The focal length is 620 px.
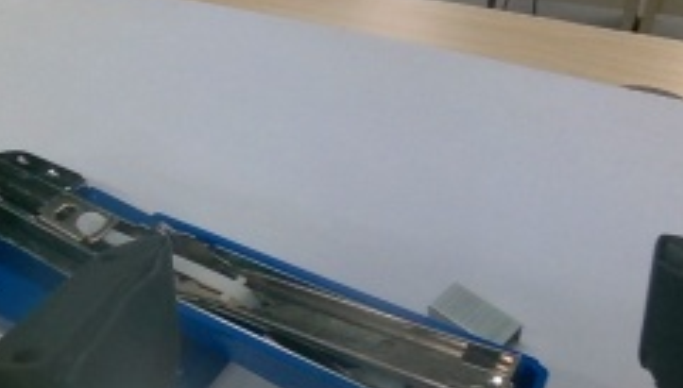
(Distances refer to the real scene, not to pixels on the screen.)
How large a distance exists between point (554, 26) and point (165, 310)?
33.0 centimetres

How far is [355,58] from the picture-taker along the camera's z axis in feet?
0.997

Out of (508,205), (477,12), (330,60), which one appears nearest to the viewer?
(508,205)

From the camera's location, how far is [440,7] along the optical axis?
0.394 m

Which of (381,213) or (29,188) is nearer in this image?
(29,188)

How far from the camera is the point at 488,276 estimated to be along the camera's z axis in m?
0.189

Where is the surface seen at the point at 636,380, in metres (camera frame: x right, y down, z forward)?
(0.077, 0.049, 0.157)

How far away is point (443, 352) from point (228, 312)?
5.2 centimetres

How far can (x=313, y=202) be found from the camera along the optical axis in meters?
0.222

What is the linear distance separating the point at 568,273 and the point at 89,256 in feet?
0.460

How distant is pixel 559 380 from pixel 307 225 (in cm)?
9.7

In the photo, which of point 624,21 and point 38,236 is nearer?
point 38,236

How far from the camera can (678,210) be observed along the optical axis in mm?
205

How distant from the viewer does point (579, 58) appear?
334 mm

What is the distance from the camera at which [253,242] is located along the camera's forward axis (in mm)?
209

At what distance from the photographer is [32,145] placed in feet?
0.868

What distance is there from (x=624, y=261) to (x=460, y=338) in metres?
0.091

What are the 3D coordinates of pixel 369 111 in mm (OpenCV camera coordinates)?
(12, -35, 265)

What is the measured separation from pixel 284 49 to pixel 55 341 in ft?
0.866

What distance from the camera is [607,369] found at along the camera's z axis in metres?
0.160

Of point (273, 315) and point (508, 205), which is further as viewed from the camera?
point (508, 205)

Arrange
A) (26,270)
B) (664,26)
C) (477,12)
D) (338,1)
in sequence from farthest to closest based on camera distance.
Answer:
(664,26) > (338,1) > (477,12) > (26,270)

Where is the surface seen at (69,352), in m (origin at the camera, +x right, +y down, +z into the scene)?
(-0.029, 0.017, 0.066)
